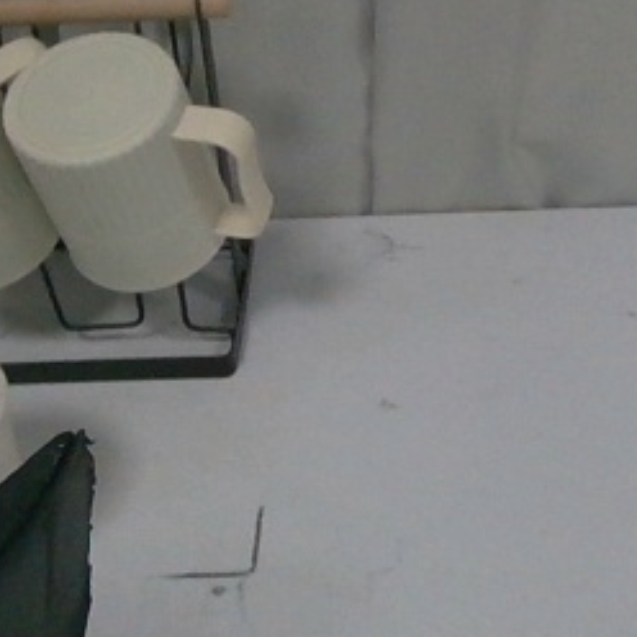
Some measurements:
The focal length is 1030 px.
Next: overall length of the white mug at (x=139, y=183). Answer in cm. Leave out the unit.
11.7

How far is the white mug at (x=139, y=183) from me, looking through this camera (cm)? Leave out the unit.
42.3

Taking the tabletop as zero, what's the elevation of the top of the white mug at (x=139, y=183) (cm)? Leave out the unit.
16.8

